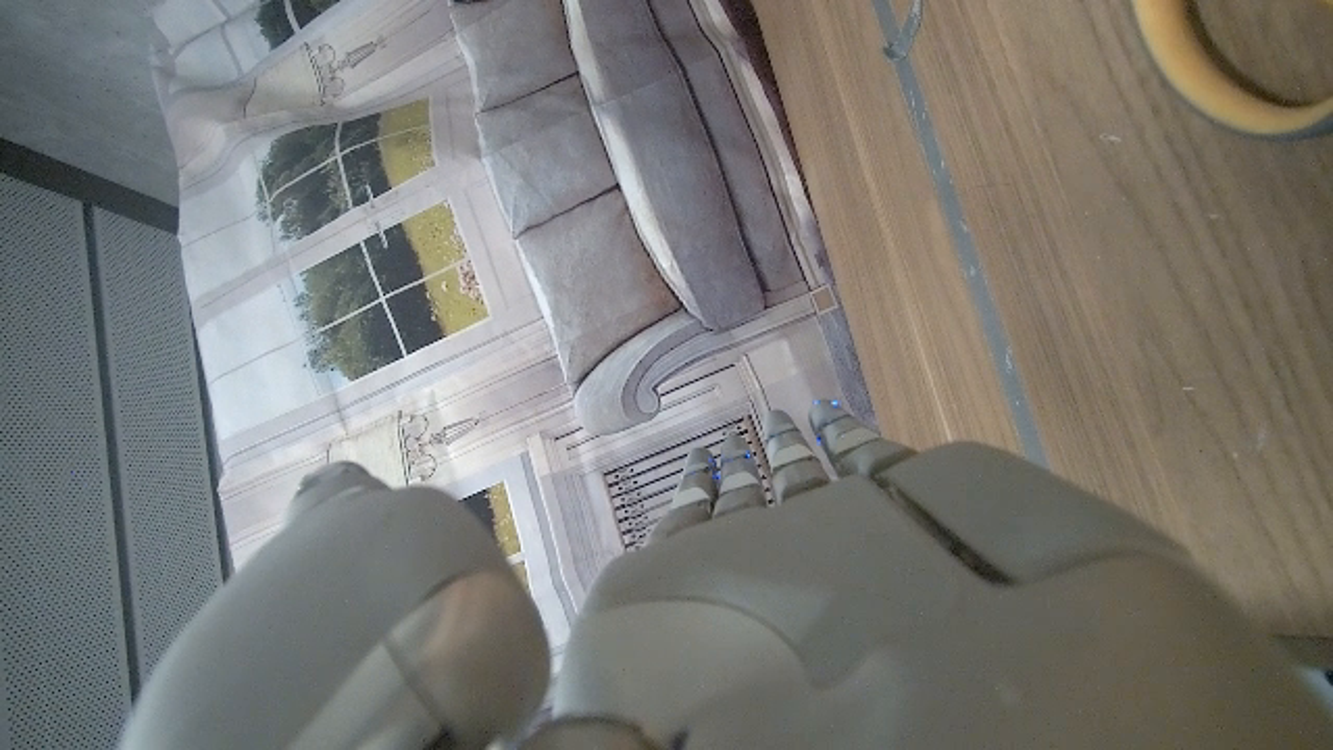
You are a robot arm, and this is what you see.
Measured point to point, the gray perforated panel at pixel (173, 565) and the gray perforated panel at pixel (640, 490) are 1345 millimetres apart.
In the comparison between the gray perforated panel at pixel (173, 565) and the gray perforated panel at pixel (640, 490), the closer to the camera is the gray perforated panel at pixel (640, 490).
